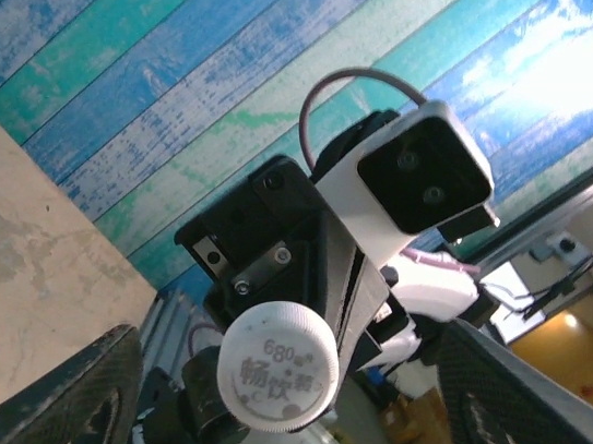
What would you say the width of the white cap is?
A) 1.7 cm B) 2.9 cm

B) 2.9 cm

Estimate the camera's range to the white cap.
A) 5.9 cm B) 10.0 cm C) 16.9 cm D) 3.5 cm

B) 10.0 cm

